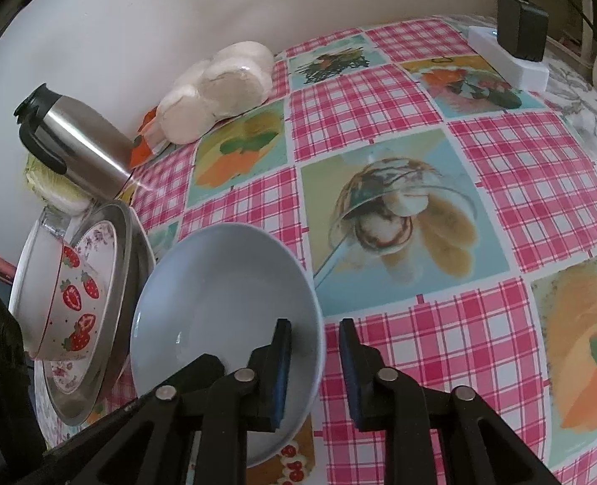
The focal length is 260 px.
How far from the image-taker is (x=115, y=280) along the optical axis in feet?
0.508

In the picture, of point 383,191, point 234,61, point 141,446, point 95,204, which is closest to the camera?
point 141,446

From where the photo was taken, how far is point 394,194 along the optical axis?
0.495ft

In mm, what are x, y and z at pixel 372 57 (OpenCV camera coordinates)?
(82, -220, 236)

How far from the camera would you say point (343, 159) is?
18.0cm

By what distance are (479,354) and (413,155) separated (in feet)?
0.429

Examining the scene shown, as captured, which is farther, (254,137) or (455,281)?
(254,137)

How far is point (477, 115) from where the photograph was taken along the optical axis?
14.9 cm

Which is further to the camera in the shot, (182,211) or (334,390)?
(182,211)

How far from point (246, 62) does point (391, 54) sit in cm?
16.4

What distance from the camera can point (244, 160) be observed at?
0.743ft

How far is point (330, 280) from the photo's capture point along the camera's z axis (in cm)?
14.5

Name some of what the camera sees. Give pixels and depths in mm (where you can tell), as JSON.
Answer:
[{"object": "checked tablecloth", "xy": [397, 98], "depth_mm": 186}, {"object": "floral plate", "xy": [103, 240], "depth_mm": 224}, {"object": "steel thermos", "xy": [78, 148]}, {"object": "round steel pan", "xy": [120, 307], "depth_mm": 135}, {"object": "white power strip", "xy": [530, 75]}, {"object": "pale blue bowl", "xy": [221, 291], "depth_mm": 143}]

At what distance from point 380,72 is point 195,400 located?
29.6 cm

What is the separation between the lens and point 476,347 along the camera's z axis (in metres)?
0.096

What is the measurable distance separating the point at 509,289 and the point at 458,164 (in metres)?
0.086

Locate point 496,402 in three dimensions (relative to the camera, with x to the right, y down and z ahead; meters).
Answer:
(0.096, 0.076, 0.079)

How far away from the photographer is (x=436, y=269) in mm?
122
